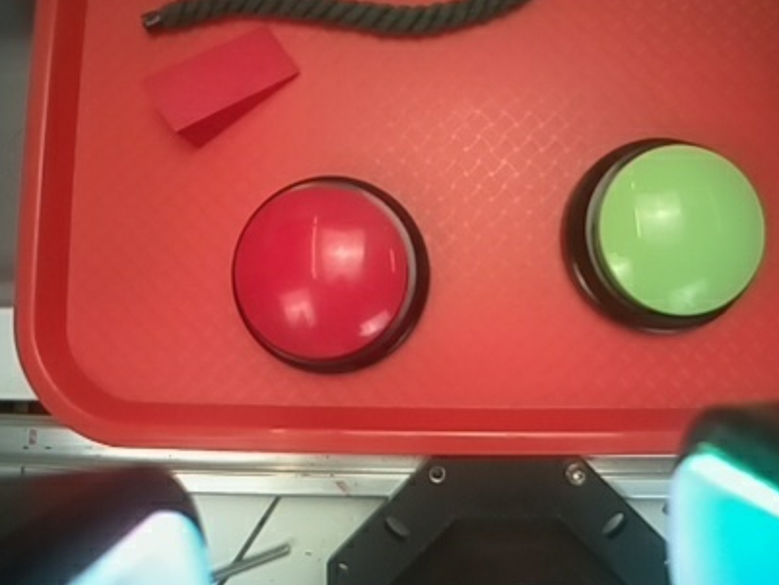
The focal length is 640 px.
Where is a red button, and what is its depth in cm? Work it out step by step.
Pixel: (327, 267)
Endpoints: (329, 177), (329, 372)
Size in the image = 372 - 177 = 195 px
Actual size: about 8.5 cm
Distance from the camera = focal length * actual size / size in the image = 640 * 8.5 / 195 = 27.9 cm
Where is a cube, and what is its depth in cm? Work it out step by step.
Pixel: (220, 82)
Endpoints: (163, 119), (279, 41)
Size in the image = sqrt((279 - 163)^2 + (119 - 41)^2) = 140 px
Actual size: about 6.5 cm
Distance from the camera = focal length * actual size / size in the image = 640 * 6.5 / 140 = 29.7 cm
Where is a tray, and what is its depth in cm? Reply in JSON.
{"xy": [478, 403], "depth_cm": 29.2}
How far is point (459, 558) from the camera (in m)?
0.238
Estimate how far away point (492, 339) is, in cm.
29.4
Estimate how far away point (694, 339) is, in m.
0.296
